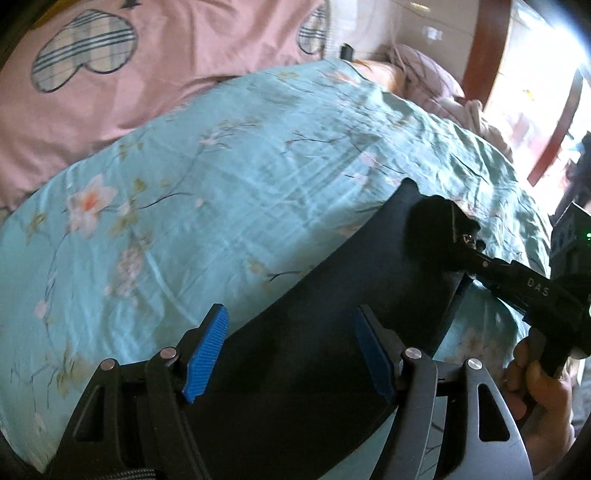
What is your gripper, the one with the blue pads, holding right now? Nothing; its jaws are open.
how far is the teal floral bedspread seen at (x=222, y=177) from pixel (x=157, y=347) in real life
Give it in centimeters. ~19.5 centimeters
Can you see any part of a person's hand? Yes, at the right edge.
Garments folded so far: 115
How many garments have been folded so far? So far, 115 garments have been folded.
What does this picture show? A black piece of fabric lies on a light blue floral bedspread, with my gripper's jaws in the foreground and another hand-held gripper at the right.
